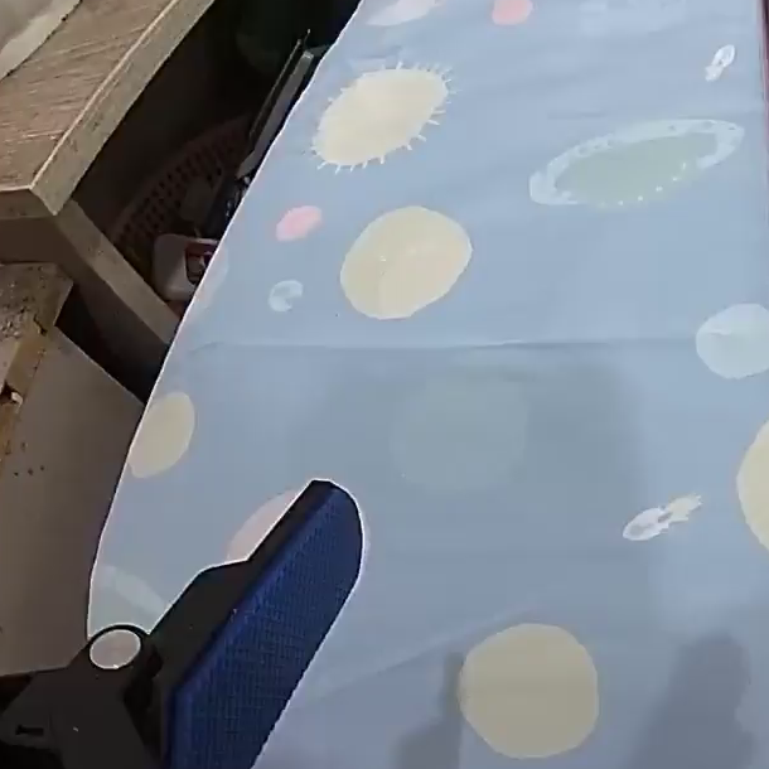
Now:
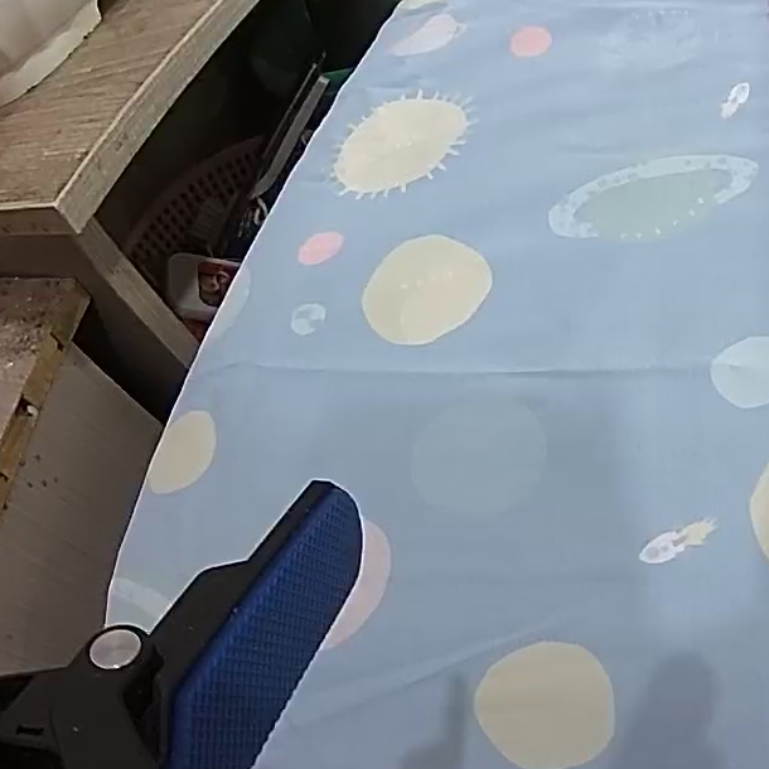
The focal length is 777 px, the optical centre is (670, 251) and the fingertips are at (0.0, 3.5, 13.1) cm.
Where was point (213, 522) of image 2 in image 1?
[193, 505]
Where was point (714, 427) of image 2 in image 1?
[699, 398]
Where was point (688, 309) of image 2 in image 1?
[672, 277]
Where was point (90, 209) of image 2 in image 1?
[66, 191]
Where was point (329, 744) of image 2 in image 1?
[319, 729]
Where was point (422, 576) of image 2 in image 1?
[406, 554]
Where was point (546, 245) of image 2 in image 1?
[527, 214]
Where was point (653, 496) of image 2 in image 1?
[637, 469]
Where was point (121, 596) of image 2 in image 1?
[104, 583]
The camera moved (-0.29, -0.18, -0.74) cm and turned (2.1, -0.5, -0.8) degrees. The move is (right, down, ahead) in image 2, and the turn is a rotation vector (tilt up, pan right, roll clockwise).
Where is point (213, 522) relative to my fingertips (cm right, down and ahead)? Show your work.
Same point in image 1: (193, 505)
Lens distortion: too large to triangulate
Depth by eye: about 21.0 cm
Right of the camera: about -14.9 cm
Down from the camera: about 8.8 cm
From the fingertips = (right, down, depth) - fingertips = (-14.9, 8.8, 21.0) - (0.0, 3.5, 13.1) = (-14.9, 5.3, 7.9) cm
Between the fingers? no
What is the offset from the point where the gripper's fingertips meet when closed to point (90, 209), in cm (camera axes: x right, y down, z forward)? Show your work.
Same point in image 1: (66, 191)
Lens distortion: too large to triangulate
Depth by eye: about 25.0 cm
Right of the camera: about -23.5 cm
Down from the camera: about -1.7 cm
From the fingertips = (right, down, depth) - fingertips = (-23.5, -1.7, 25.0) - (0.0, 3.5, 13.1) = (-23.5, -5.2, 11.9) cm
Between the fingers? no
